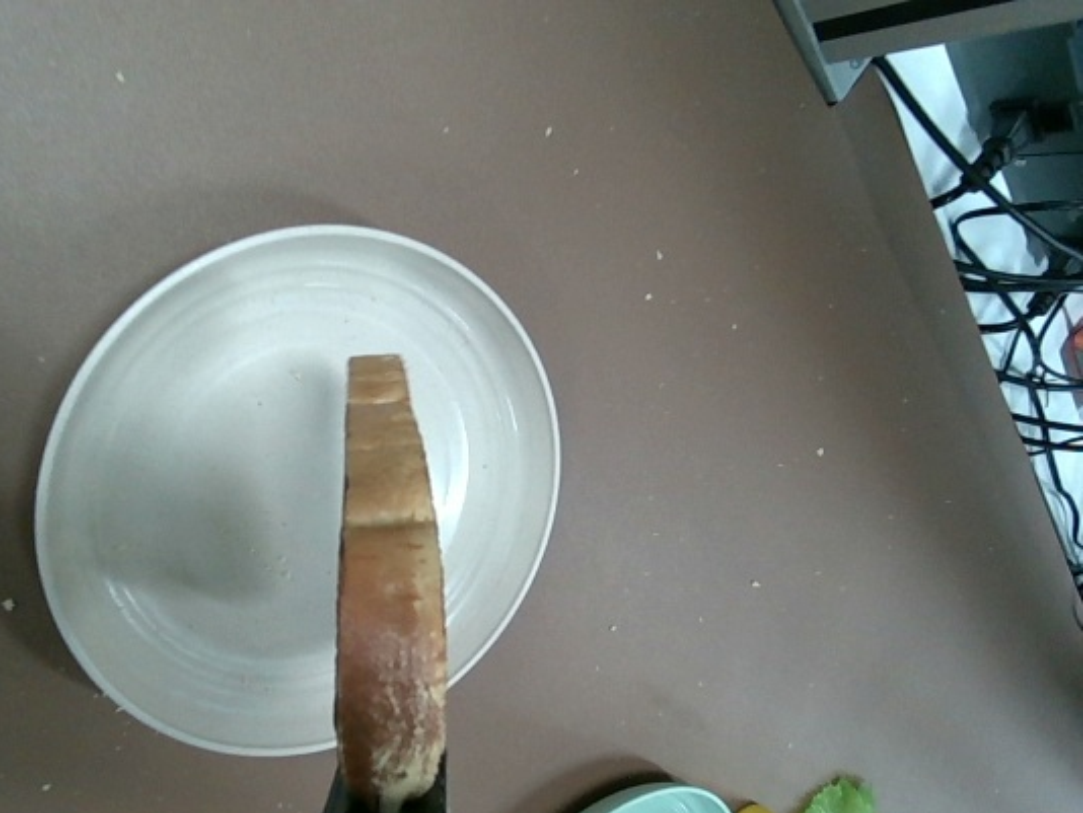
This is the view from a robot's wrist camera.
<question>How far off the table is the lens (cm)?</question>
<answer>It's 27.6 cm up.</answer>
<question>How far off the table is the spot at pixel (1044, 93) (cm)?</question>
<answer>Its height is 2.0 cm.</answer>
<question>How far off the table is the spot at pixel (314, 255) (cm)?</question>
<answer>Its height is 1.6 cm.</answer>
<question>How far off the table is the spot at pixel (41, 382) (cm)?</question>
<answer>Its height is 0.0 cm.</answer>
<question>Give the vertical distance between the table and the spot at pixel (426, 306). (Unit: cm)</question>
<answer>It's 1.6 cm up.</answer>
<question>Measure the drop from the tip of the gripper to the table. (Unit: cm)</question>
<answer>I'd estimate 15.6 cm.</answer>
